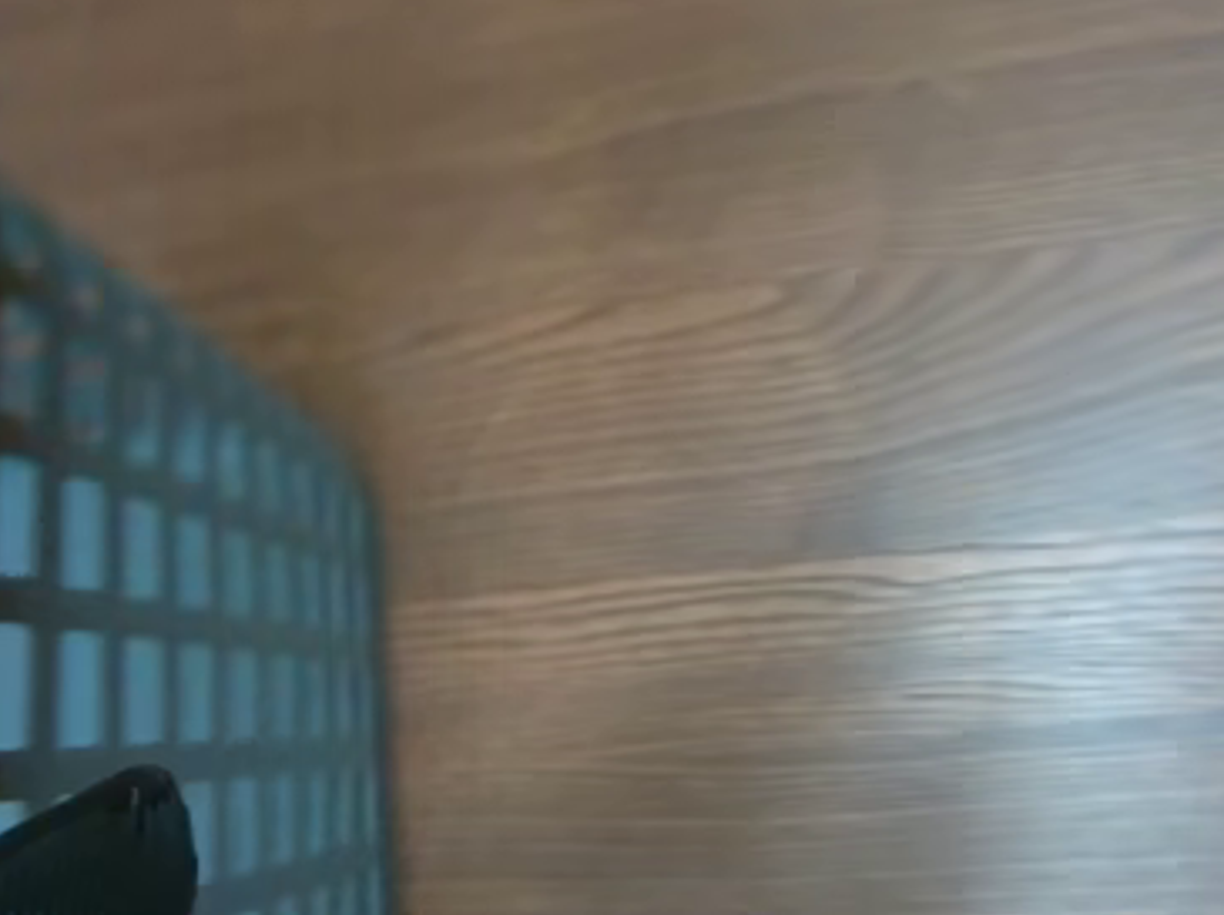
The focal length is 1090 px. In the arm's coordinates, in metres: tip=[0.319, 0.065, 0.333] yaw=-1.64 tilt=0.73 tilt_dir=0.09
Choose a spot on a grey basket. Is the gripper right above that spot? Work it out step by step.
Grey basket: at (28, 564)
Going straight down, the gripper lands at: (871, 764)
Gap right in the image ≈ -0.174 m
Gap up in the image ≈ 0.042 m
Image right, in the arm's axes = (cos(yaw), sin(yaw)) = (cos(-1.64), sin(-1.64)) = (-0.069, -0.998)
Image up, in the arm's axes = (-sin(yaw), cos(yaw)) = (0.998, -0.069)
Move = gap right × image right + gap up × image up = -0.174 × (-0.069, -0.998) + 0.042 × (0.998, -0.069) = (0.054, 0.171) m
New position = tip + move = (0.319, 0.065) + (0.054, 0.171) = (0.373, 0.236) m
Length of the move = √(0.054² + 0.171²) = 0.179 m
Lined up (within 0.02 m)? 0.179 ≥ 0.02, so no
